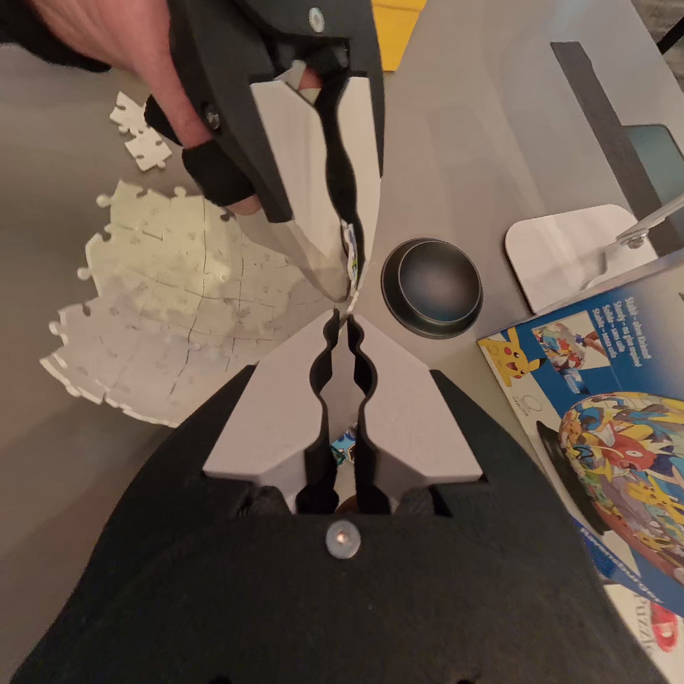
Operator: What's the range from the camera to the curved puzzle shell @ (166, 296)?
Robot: 0.177 m
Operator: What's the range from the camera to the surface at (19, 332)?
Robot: 0.183 m
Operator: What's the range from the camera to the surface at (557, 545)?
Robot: 0.053 m
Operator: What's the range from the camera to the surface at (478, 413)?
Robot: 0.079 m
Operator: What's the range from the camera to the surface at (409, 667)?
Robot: 0.037 m
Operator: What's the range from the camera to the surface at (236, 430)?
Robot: 0.073 m
